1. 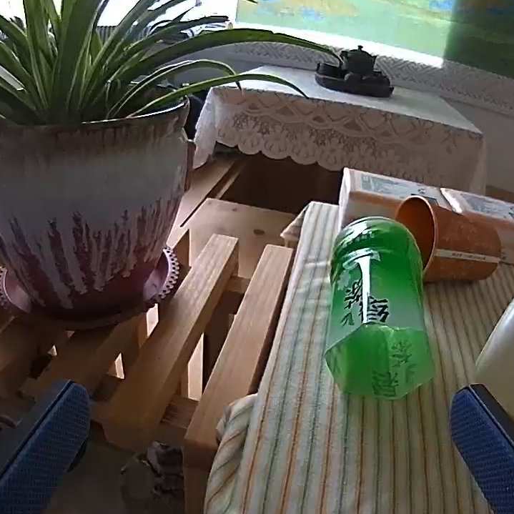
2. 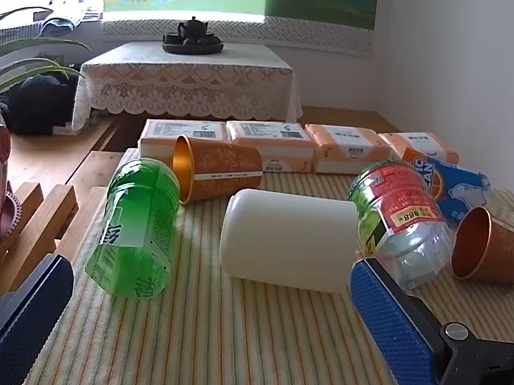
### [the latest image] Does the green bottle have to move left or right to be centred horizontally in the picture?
Right

